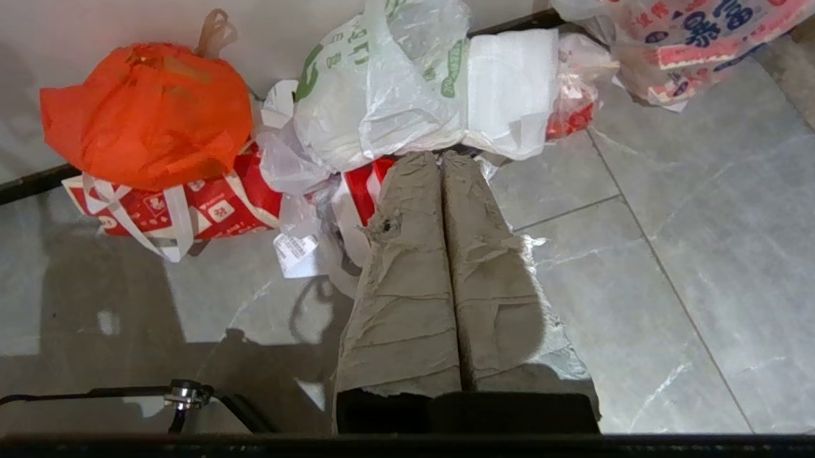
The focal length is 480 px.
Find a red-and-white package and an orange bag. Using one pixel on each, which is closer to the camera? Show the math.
Red-and-white package: at (167, 212), depth: about 65.3 cm
Orange bag: at (147, 113), depth: about 57.6 cm
Compare the depths: 57.6 < 65.3
Answer: orange bag
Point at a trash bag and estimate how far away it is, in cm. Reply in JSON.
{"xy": [380, 86], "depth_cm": 60.6}
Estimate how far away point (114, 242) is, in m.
0.837
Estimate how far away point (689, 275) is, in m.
0.750
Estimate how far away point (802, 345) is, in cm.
70.2
